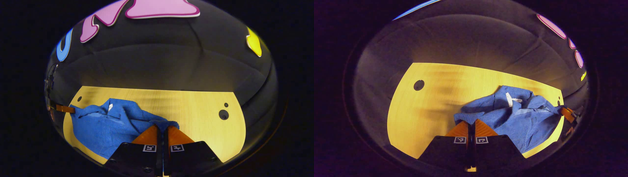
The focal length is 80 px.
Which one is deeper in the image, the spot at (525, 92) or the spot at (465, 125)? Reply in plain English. Comparing the spot at (525, 92) and the spot at (465, 125), the more distant object is the spot at (525, 92).
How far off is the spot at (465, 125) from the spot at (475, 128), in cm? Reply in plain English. A straight line from the spot at (475, 128) to the spot at (465, 125) would be 1.9 centimeters long.
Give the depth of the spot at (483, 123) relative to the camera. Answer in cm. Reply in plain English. Relative to the camera, the spot at (483, 123) sits at a depth of 11.2 centimeters.
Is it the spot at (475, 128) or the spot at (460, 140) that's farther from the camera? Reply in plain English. Between the spot at (475, 128) and the spot at (460, 140), the one lying at greater depth is the spot at (475, 128).
